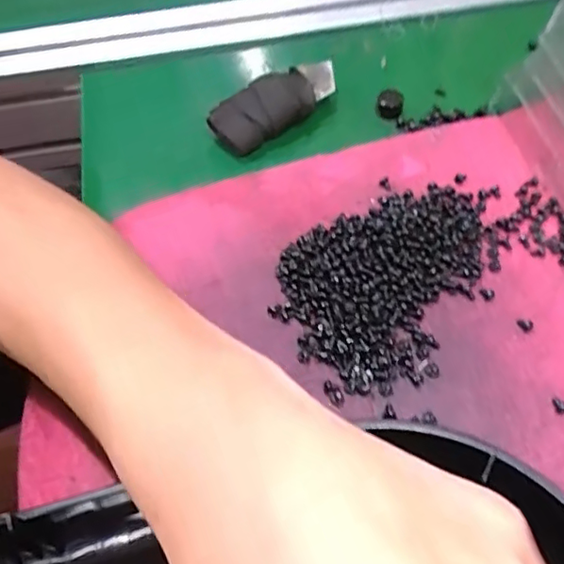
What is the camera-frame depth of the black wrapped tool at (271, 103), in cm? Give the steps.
Edges: (216, 140), (332, 65)
Real size across the line of sight ≈ 7.3 cm
Size in the image = √((332 − 216)² + (140 − 65)²) = 138 px
Focal length ≈ 600 px
Distance = focal length × real size / size in the image = 600 × 7.3 / 138 = 31.7 cm
